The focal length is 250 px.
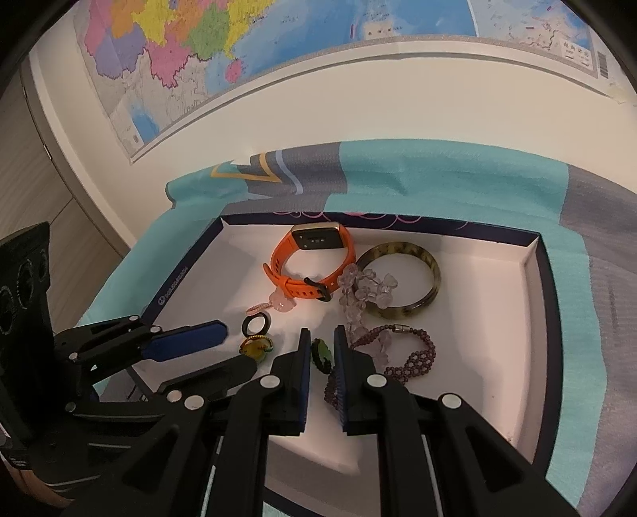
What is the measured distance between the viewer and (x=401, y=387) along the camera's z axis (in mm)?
74

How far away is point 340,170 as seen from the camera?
0.26m

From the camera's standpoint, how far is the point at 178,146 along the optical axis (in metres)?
0.37

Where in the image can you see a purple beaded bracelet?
(417, 358)

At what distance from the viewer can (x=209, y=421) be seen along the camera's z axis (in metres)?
0.06

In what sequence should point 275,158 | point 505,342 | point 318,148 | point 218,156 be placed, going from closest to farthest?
point 505,342
point 318,148
point 275,158
point 218,156

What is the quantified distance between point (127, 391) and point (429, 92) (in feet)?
1.36

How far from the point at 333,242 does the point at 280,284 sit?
5.5 cm

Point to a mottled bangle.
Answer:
(434, 278)

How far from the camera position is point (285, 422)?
0.07m

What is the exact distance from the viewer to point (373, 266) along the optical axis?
17.6cm

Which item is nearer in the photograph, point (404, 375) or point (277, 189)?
point (404, 375)

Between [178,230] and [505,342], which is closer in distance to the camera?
[505,342]

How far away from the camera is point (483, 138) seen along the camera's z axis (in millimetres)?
172

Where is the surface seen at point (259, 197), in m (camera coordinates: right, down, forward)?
(-0.092, -0.118, 0.351)

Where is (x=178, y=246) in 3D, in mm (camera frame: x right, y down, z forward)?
(-207, -41, 312)

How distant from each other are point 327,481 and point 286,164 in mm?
323

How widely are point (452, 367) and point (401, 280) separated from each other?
0.07 metres

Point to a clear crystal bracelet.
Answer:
(366, 286)

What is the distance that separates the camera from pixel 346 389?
0.08m

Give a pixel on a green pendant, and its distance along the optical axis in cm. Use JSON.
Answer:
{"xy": [321, 353], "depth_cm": 13.5}

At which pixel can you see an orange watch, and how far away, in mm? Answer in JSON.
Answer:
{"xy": [314, 262], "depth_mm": 198}
